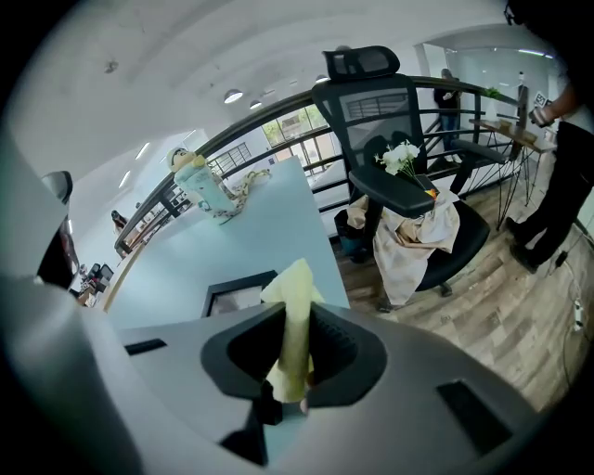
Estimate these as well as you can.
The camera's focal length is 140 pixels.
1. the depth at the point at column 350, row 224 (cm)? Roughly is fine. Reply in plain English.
From where the picture was taken, the point at column 350, row 224 is about 60 cm away.
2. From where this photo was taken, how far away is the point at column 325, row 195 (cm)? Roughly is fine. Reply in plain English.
Along the camera's viewing axis, the point at column 325, row 195 is 116 cm out.
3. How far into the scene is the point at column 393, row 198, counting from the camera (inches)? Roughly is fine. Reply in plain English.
Seen from the camera, the point at column 393, row 198 lies at a depth of 9 in.
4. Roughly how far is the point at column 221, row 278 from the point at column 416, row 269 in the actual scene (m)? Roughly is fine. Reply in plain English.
Going straight from the point at column 221, row 278 to the point at column 416, row 269 covers 0.49 m.
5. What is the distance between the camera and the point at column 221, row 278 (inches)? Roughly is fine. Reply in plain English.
Along the camera's viewing axis, the point at column 221, row 278 is 8 in out.
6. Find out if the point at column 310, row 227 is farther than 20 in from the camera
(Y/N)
N
